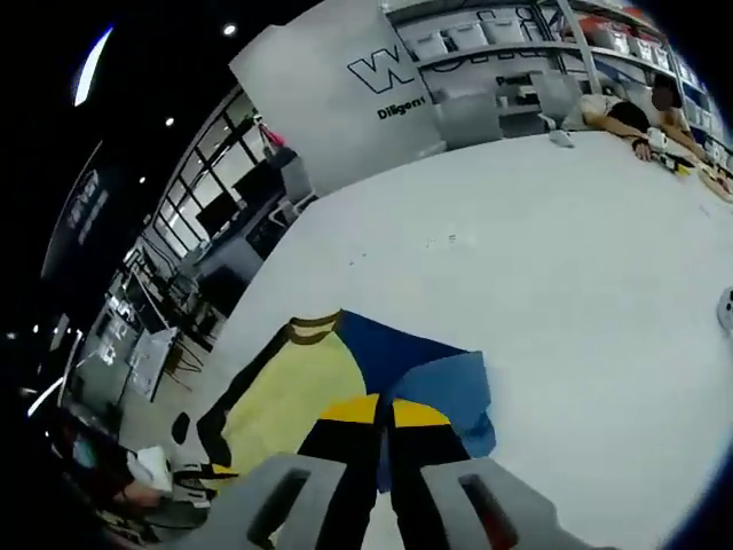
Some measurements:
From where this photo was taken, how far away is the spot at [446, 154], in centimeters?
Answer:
Around 82.8 centimeters.
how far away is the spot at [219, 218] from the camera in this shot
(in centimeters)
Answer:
The spot at [219, 218] sits about 239.3 centimeters away.
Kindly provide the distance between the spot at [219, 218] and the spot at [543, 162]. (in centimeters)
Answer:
I'd say 312.5 centimeters.
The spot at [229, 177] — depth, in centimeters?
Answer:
330.2 centimeters from the camera.
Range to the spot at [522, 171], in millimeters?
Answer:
The spot at [522, 171] sits about 511 millimeters away.
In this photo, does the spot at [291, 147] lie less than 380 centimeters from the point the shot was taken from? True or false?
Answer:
true
